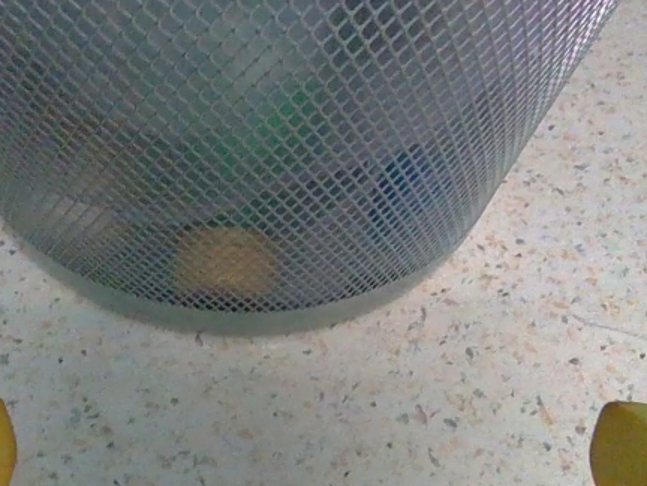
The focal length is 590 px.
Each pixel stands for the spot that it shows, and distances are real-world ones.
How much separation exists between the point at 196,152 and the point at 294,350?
0.313ft

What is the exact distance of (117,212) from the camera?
130 mm

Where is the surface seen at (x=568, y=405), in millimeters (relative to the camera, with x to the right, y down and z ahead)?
(78, 52, 192)

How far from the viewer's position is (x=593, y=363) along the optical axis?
203 mm

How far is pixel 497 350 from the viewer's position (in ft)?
0.659

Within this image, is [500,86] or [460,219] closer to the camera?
[500,86]

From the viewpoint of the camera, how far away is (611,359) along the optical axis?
0.670 feet

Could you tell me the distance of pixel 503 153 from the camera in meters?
0.155

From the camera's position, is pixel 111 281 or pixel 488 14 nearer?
pixel 488 14

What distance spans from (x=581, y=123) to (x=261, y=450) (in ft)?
0.694

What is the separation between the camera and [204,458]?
167 mm

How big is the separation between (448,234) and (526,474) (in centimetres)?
7.4

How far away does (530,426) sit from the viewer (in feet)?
0.611

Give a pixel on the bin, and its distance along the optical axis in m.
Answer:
(264,86), 0.102 m

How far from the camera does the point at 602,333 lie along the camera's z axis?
0.689ft

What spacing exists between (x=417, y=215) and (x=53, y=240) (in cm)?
10.1

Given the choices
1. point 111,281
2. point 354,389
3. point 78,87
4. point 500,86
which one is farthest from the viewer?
point 354,389

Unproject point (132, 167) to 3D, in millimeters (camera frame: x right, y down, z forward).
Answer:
(-39, -15, 116)
